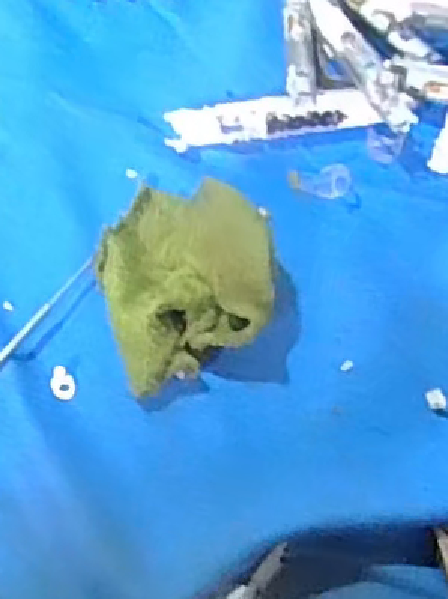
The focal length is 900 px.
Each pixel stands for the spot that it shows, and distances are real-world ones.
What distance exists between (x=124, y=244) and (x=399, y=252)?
0.151m

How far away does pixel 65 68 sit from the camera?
58.5cm

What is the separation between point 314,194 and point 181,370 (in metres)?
0.146

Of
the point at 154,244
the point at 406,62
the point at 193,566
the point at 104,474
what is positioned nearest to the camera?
the point at 193,566

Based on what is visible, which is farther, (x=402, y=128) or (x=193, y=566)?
(x=402, y=128)

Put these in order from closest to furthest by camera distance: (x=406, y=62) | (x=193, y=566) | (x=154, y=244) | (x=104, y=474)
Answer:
(x=193, y=566), (x=104, y=474), (x=154, y=244), (x=406, y=62)

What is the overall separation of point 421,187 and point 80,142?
0.199 metres

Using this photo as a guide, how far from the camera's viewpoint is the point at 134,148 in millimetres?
541

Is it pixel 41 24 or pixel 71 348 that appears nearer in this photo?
pixel 71 348

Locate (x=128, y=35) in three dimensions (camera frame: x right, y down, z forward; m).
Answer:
(-0.063, -0.170, 0.609)

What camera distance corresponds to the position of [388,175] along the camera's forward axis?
54.2cm

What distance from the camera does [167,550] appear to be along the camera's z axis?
1.263ft

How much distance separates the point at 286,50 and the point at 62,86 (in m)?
0.140

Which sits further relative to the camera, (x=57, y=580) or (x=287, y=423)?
(x=287, y=423)

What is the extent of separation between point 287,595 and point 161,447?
9.3 cm

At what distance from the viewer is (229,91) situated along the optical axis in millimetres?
571

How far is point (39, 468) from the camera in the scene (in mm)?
415

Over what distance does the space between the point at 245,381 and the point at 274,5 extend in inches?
11.21

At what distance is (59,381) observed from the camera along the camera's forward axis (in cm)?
44.4

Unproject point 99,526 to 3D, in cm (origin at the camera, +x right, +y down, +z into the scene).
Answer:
(-5.6, 10.2, 39.7)

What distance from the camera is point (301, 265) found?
1.632ft

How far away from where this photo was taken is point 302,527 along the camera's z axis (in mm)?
391

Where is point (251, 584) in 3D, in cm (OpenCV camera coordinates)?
(1.2, 12.1, 37.5)
